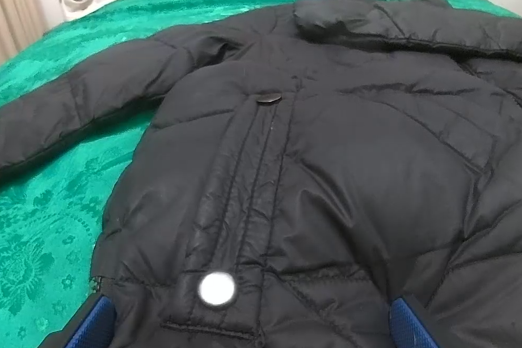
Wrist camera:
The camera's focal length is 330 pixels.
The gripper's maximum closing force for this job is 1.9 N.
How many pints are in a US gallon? There are 8 pints in a US gallon.
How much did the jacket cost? Can't tell from the photo
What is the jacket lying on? A shiny green patterned fabric
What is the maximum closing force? The maximum closing force is 1.9 N.
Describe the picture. A dark puffer jacket with a bright round button is spread out on green patterned fabric, with blue gripper tips at the bottom edge.
